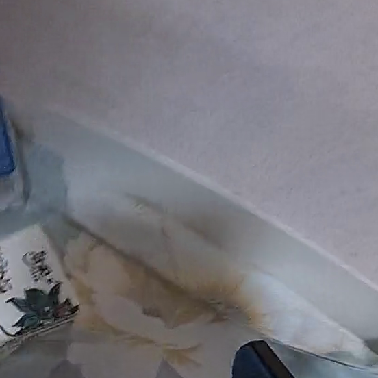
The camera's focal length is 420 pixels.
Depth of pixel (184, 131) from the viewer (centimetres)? The camera is 18.2 cm from pixel (184, 131).
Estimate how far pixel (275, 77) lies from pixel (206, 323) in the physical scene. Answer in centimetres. They're about 11.1 cm apart.
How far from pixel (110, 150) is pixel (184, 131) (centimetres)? Roughly 4.6 cm in a straight line.
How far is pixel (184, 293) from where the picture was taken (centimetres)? 19.5 cm or so.
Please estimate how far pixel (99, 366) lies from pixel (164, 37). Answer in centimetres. Best guess: 13.6 cm.
